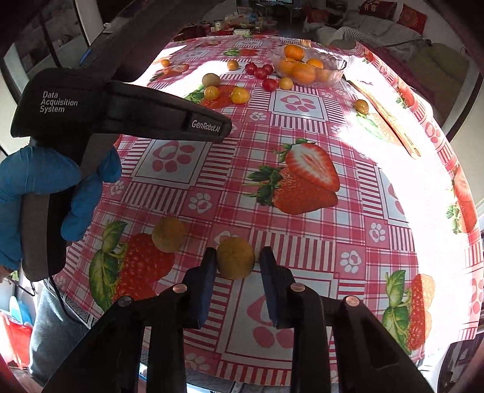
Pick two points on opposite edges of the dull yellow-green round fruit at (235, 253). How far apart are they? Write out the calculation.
True size ≈ 2.9 cm
Edge pixels: (234, 235), (237, 279)
Apparent size = √((237 − 234)² + (279 − 235)²) = 44 px
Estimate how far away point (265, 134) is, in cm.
18.4
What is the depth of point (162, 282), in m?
0.12
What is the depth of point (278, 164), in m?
0.16
